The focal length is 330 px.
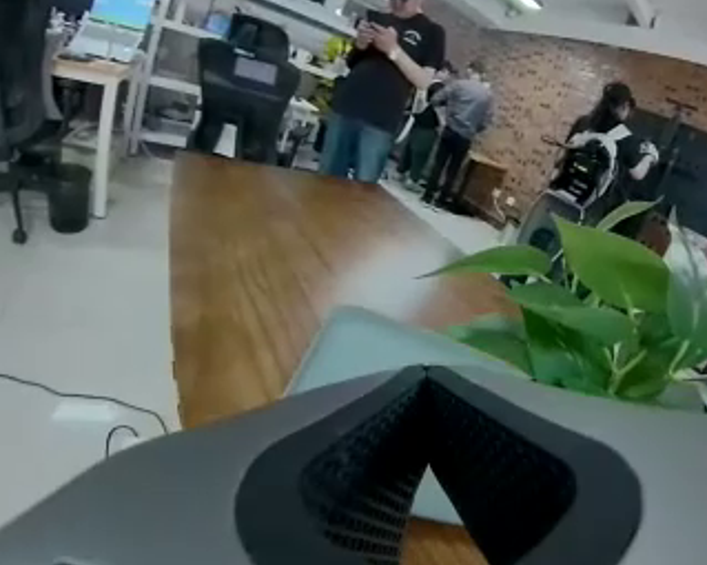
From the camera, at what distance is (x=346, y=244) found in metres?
0.624

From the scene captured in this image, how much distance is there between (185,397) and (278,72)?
4.759ft

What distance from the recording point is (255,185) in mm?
723

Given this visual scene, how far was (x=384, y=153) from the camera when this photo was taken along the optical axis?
5.143 feet

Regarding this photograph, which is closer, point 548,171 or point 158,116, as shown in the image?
point 158,116

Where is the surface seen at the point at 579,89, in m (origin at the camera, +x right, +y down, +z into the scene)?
(2.406, -2.007, 2.650)

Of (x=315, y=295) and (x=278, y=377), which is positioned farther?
(x=315, y=295)

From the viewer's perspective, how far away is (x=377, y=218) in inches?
30.99

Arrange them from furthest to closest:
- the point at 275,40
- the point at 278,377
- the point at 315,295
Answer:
the point at 275,40
the point at 315,295
the point at 278,377

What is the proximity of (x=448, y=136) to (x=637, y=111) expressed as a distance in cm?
194.4

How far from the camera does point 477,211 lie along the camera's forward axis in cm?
387.0

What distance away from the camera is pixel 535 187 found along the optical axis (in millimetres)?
3273

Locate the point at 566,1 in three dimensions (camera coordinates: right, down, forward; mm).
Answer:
(2352, -3157, 2419)

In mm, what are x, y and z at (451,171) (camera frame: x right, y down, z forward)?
(1084, -1235, 3513)

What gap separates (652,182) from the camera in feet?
5.539

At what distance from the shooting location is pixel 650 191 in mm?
1710

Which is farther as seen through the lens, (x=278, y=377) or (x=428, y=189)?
(x=428, y=189)

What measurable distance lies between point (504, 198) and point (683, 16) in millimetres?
2844

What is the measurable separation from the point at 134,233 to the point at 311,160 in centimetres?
149.4

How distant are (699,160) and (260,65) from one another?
2.764 m

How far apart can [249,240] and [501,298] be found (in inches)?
18.65

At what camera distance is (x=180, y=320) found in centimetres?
36.1

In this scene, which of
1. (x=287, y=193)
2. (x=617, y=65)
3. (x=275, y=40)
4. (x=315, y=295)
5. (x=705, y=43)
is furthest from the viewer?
(x=617, y=65)
